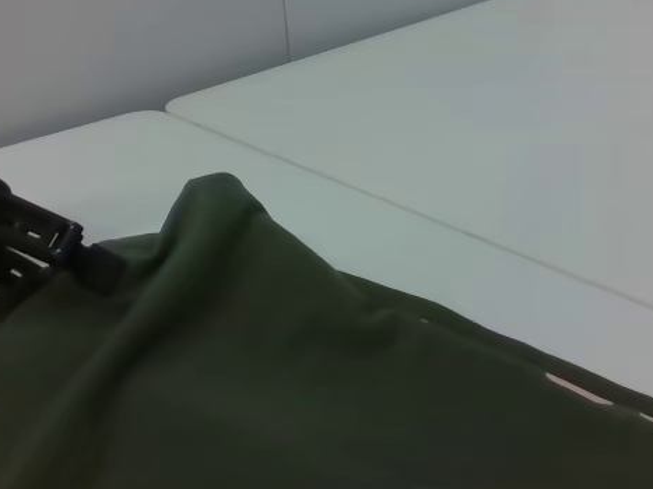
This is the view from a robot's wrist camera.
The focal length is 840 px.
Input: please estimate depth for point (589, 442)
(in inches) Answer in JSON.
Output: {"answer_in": 13.5}
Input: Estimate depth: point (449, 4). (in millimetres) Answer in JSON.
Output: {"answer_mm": 1034}
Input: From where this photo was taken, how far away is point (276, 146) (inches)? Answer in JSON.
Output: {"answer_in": 27.0}
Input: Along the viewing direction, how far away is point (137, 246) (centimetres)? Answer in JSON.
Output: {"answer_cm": 51.7}
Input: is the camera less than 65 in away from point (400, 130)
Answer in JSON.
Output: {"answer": true}
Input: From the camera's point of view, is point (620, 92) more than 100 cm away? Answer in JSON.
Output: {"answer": false}
